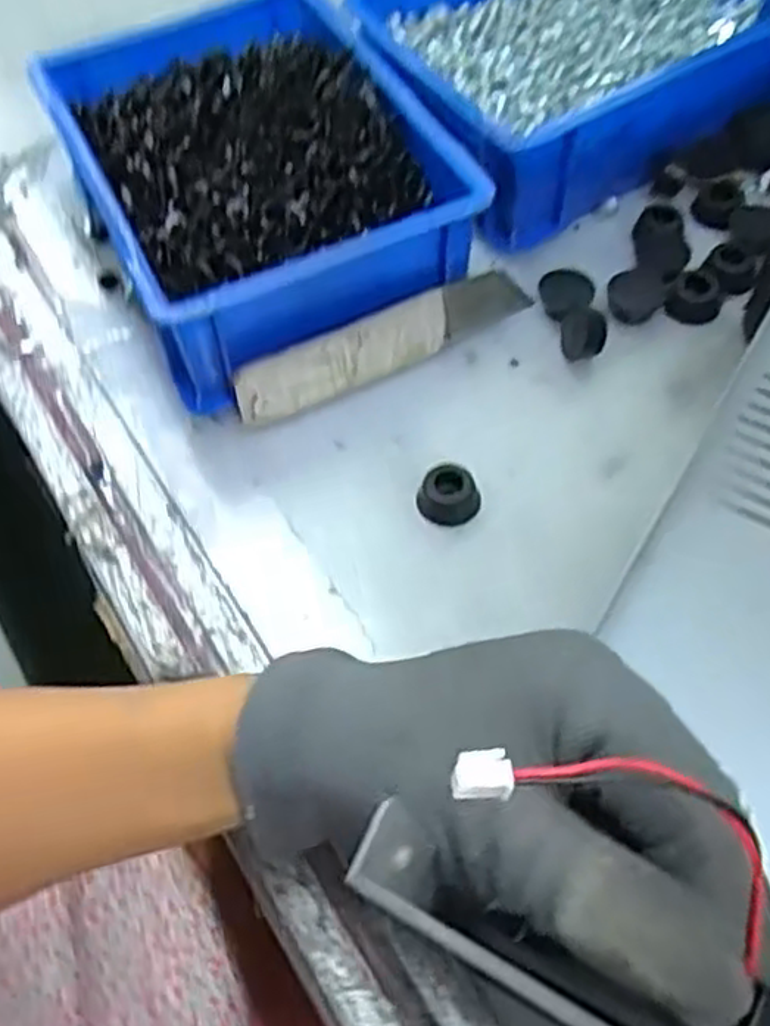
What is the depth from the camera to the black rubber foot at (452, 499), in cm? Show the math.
Edges: (416, 496), (480, 496)
Actual size parallel to the image plane ≈ 2.5 cm
Apparent size = 480 − 416 = 64 px
Focal length ≈ 960 px
Distance from the camera = focal length × actual size / apparent size = 960 × 2.5 / 64 = 37.5 cm
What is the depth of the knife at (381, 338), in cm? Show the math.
Edges: (235, 404), (522, 288)
Actual size parallel to the image plane ≈ 13.2 cm
Apparent size = √((522 − 235)² + (404 − 288)²) = 310 px
Distance from the camera = focal length × actual size / apparent size = 960 × 13.2 / 310 = 40.9 cm
